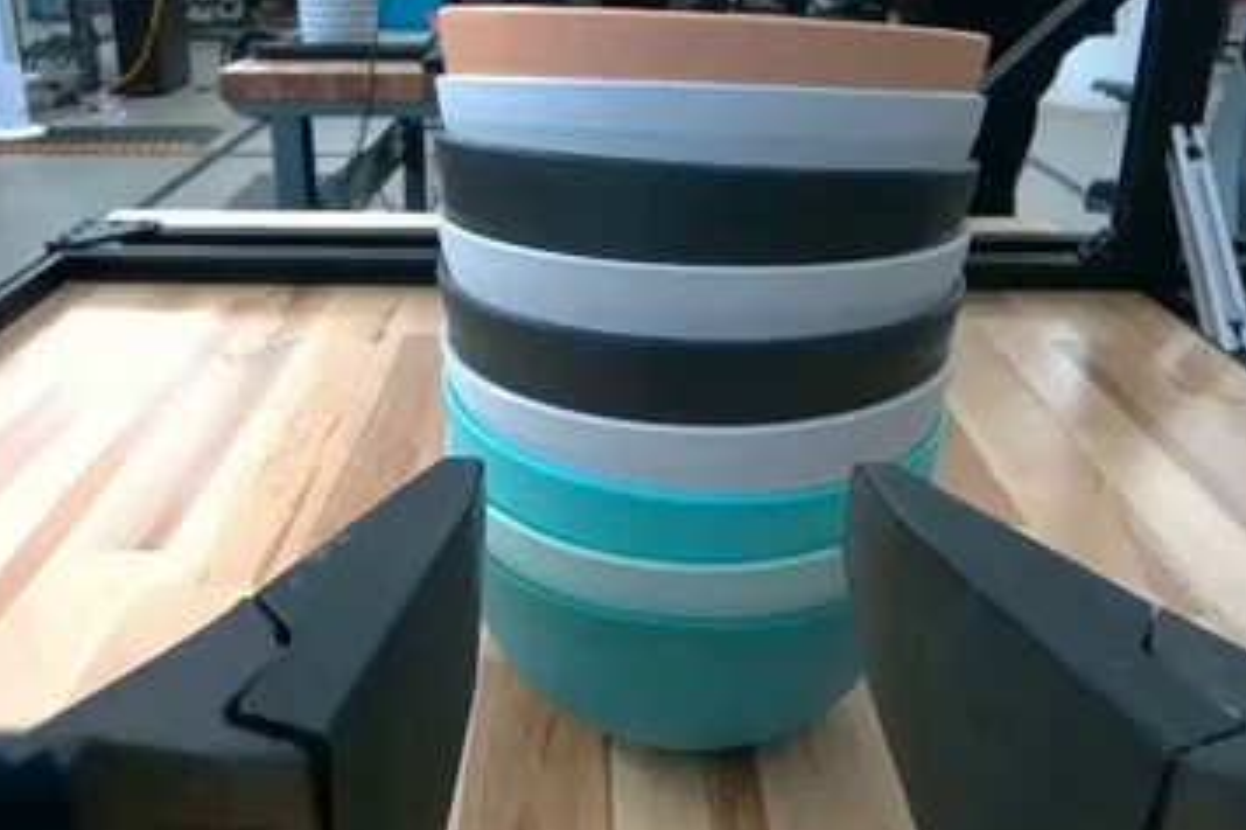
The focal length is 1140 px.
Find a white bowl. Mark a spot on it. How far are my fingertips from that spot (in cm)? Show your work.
Where the fingertips would meet: at (686, 520), depth ≈ 11.0 cm
White bowl: at (726, 124), depth ≈ 23.8 cm
Forward = object depth - fingertip depth = 23.8 - 11.0 = 12.8 cm
Right of the fingertips ≈ 2.0 cm
Down from the fingertips ≈ -6.0 cm
Distance = sqrt(forward^2 + right^2 + down^2) = sqrt(12.8^2 + 2.0^2 + (-6.0)^2) = 14.3 cm
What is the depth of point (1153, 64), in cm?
71.3
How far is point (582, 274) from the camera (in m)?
0.254
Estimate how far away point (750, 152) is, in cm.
24.0
